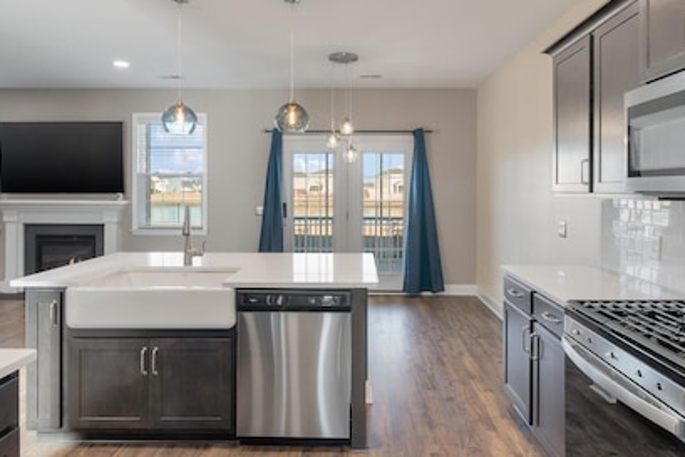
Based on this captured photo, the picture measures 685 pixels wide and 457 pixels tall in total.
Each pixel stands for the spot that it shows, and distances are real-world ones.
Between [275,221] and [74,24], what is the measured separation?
3.25 metres

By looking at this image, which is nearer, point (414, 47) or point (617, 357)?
point (617, 357)

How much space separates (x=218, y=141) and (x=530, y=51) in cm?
408

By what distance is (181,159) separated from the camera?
7.23 metres

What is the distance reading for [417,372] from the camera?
13.5 ft

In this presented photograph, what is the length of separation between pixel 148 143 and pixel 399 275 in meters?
3.83

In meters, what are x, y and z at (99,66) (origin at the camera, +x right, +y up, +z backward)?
(-2.73, 1.83, -5.97)

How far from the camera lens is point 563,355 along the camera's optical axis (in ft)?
7.70

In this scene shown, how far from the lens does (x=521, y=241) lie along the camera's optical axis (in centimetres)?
527

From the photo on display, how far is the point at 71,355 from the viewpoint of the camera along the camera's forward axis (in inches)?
113

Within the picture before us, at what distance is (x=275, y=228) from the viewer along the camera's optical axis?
6.94 m

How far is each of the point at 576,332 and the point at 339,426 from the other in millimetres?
1393

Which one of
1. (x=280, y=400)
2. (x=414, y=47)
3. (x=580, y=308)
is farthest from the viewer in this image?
(x=414, y=47)

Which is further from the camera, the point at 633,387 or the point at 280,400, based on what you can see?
the point at 280,400

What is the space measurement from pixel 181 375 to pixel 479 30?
3633mm

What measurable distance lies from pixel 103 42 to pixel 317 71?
225 centimetres

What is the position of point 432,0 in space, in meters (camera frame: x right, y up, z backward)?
(0.66, 1.66, -3.84)

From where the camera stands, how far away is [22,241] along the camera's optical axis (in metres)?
7.12

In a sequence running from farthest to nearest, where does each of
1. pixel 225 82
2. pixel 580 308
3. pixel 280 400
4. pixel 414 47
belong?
pixel 225 82 > pixel 414 47 > pixel 280 400 > pixel 580 308

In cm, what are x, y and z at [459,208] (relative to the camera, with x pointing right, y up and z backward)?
(156, 27, -710)

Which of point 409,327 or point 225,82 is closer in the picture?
point 409,327

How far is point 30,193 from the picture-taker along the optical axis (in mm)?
7162

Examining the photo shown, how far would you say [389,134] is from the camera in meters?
7.03
